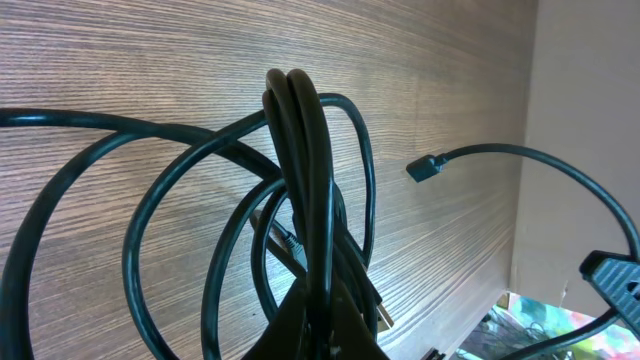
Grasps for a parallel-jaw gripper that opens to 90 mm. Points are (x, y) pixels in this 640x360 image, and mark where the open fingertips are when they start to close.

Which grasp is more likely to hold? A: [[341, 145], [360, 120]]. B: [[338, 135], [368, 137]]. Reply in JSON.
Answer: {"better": "A", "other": "slips"}

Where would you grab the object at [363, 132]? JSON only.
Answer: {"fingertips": [[322, 88], [358, 169]]}

